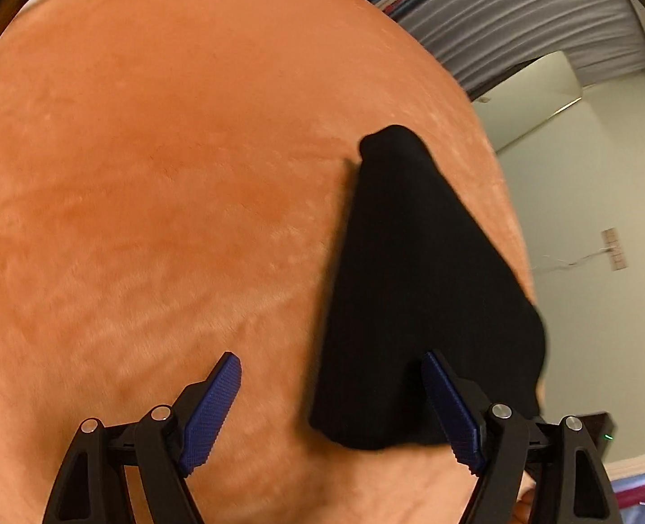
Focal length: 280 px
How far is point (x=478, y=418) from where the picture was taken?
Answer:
Roughly 6.5 centimeters.
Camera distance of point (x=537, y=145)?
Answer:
That's 153.8 centimeters.
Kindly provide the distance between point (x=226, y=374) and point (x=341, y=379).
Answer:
5.8 centimeters
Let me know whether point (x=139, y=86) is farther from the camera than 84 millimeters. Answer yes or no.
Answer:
Yes.
